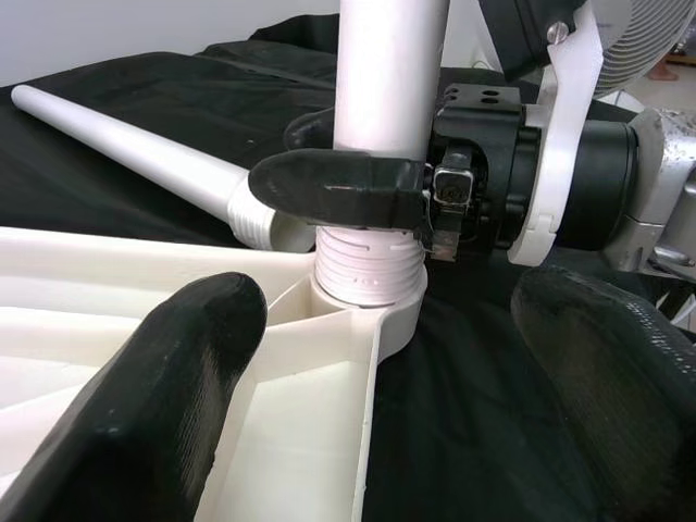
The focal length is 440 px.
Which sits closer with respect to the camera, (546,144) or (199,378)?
(199,378)

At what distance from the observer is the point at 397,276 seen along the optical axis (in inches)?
6.88

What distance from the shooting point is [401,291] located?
180 millimetres

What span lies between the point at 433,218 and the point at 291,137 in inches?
4.02

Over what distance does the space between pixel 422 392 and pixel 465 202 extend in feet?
0.290

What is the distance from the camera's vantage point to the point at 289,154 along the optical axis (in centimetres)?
15.6

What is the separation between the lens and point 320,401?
0.552 feet

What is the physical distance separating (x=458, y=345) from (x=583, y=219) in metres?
0.085

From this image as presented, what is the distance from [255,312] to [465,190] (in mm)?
82

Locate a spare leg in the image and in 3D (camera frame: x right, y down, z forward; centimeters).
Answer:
(132, 148), at (-14.8, -7.5, 30.1)

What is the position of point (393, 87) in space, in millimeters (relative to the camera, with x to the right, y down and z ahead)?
(14, -56, 144)

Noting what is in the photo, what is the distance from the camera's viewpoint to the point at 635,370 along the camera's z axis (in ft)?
0.210

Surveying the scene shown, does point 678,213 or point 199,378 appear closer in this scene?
point 199,378

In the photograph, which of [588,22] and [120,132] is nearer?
[588,22]

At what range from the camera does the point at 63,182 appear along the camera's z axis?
0.332 metres

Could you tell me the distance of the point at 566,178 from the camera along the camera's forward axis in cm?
13.9

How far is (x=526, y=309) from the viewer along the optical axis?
9.6 cm

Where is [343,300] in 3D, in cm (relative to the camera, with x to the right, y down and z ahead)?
(-0.3, 1.7, 18.0)
